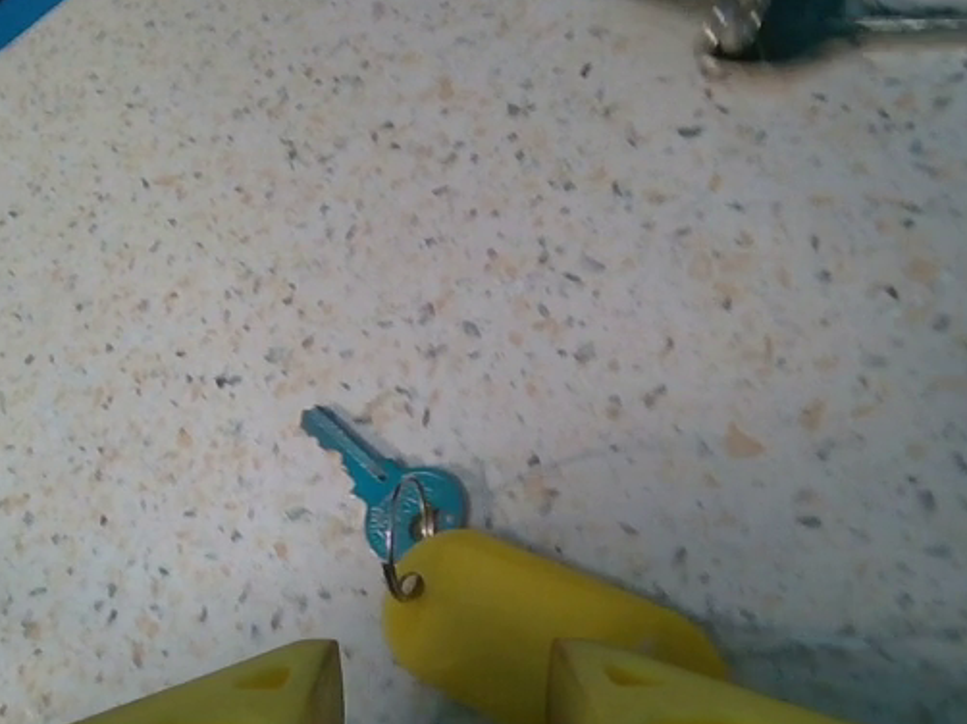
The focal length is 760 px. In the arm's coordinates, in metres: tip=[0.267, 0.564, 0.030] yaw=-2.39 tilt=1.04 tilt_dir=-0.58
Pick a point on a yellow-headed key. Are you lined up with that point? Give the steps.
Yellow-headed key: pixel (519, 628)
Going straight down, the gripper lands at: (472, 690)
Offset right in the picture: about 0.007 m
Offset up in the picture: about 0.007 m
Picture right, in the arm's axes = (cos(yaw), sin(yaw)) = (cos(-2.39), sin(-2.39)) = (-0.731, -0.683)
Picture up, in the arm's axes = (-sin(yaw), cos(yaw)) = (0.683, -0.731)
Move = offset right * picture right + offset up * picture up = 0.007 * (-0.731, -0.683) + 0.007 * (0.683, -0.731) = (0.000, -0.010) m
Goal = tip + move = (0.267, 0.564) + (0.000, -0.010) = (0.267, 0.554) m
Length of the move = sqrt(0.000^2 + (-0.010)^2) = 0.010 m
Lined up (within 0.02 m)? 0.010 < 0.02, so yes
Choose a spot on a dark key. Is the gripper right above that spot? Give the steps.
Dark key: pixel (808, 16)
Going straight down, the gripper lands at: (472, 690)
Offset right in the picture: about 0.066 m
Offset up in the picture: about 0.106 m
Picture right, in the arm's axes = (cos(yaw), sin(yaw)) = (cos(-2.39), sin(-2.39)) = (-0.731, -0.683)
Picture up, in the arm's axes = (-sin(yaw), cos(yaw)) = (0.683, -0.731)
Move = offset right * picture right + offset up * picture up = 0.066 * (-0.731, -0.683) + 0.106 * (0.683, -0.731) = (0.024, -0.123) m
Goal = tip + move = (0.267, 0.564) + (0.024, -0.123) = (0.291, 0.441) m
Length of the move = sqrt(0.024^2 + (-0.123)^2) = 0.125 m
Lined up (within 0.02 m)? 0.125 >= 0.02, so no
